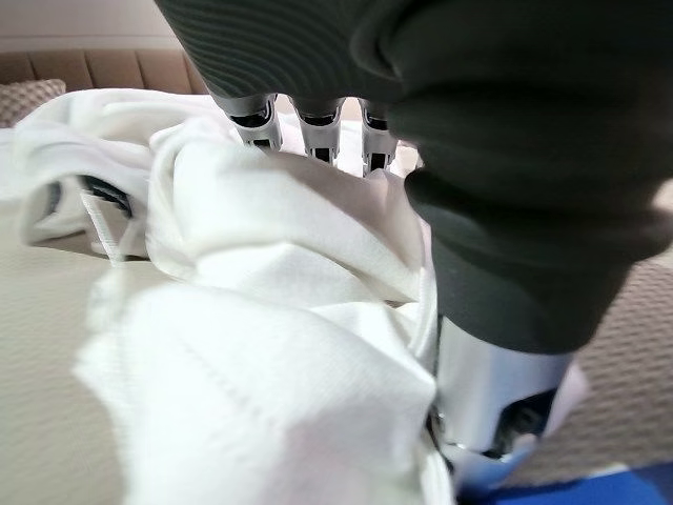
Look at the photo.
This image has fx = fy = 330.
Q1. In this picture, how far from the camera is the surface at (233, 64) in inches? Return JSON.
A1. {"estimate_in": 3.3}

Q2. In this picture, how far from the camera is the surface at (292, 395) in inches? Return JSON.
A2. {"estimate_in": 3.1}

Q3. More than 4.2 inches between the camera and the surface at (345, 394)? Return JSON.
A3. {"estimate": false}

Q4. The surface at (345, 394) is how far from the surface at (205, 39) in inches? Return JSON.
A4. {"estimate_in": 3.5}

Q5. Can you tell how far the surface at (205, 39) is from the camera in inches? Return JSON.
A5. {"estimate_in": 3.0}

Q6. Looking at this photo, what's the depth of the surface at (430, 147) in inches? Return JSON.
A6. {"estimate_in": 2.8}

Q7. Tell me how far into the scene the surface at (291, 52) sits, measured from the camera. In inches, please. Return JSON.
A7. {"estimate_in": 3.1}

Q8. What is the true 3D distance from the surface at (233, 64) to the surface at (207, 46) in inches? Return JSON.
A8. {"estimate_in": 0.3}

